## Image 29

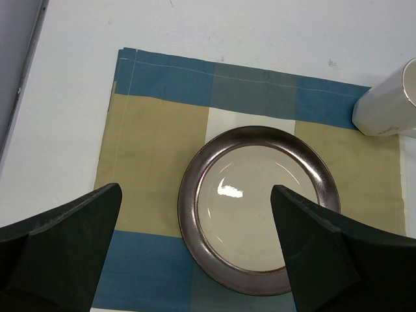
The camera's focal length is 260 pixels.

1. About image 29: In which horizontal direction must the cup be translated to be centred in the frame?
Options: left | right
left
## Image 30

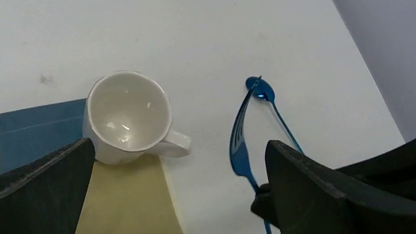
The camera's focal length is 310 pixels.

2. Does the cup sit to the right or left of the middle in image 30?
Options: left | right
left
